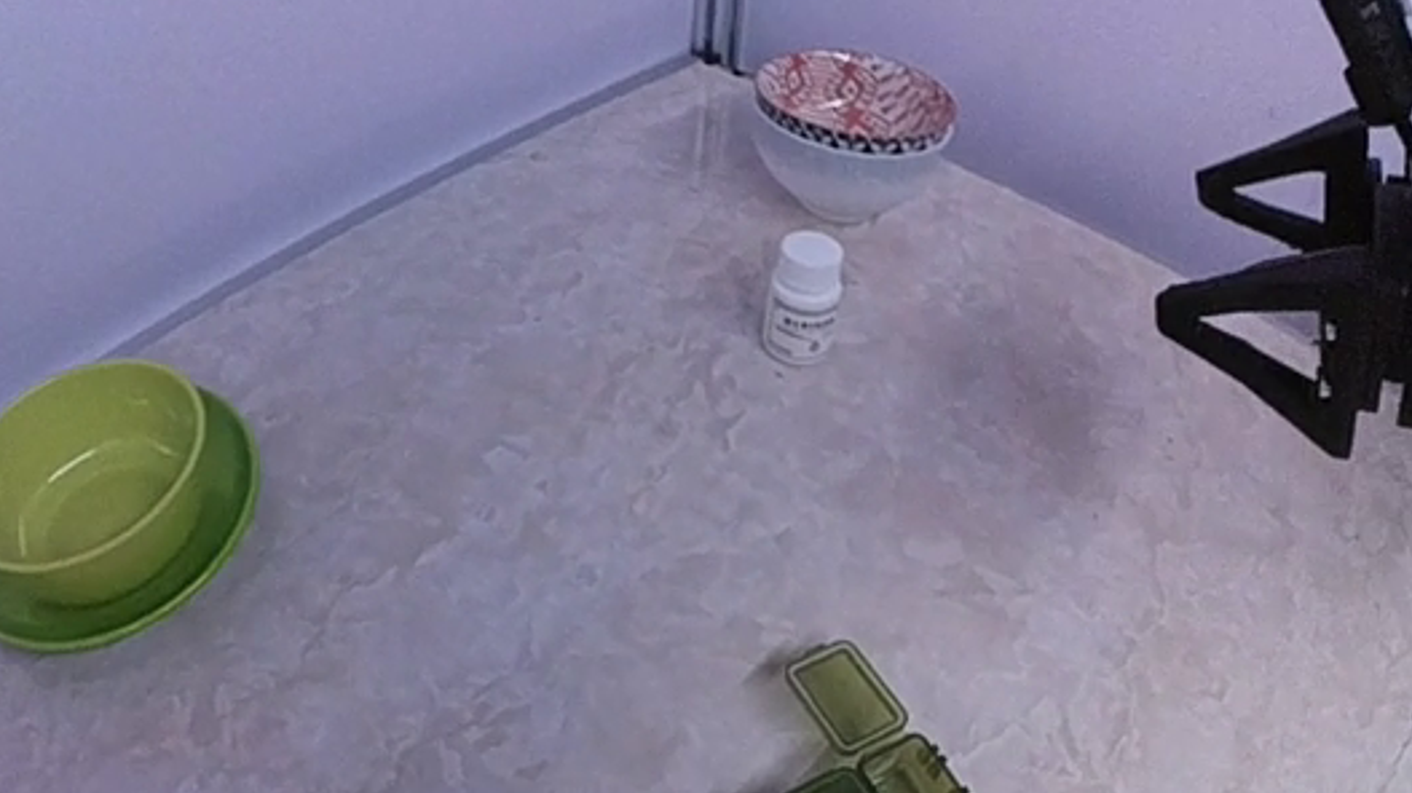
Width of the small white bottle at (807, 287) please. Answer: 3 centimeters.
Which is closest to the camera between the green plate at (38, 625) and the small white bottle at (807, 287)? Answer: The green plate.
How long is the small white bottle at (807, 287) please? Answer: 6 centimeters.
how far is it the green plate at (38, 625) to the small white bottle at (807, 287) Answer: 36 centimeters.
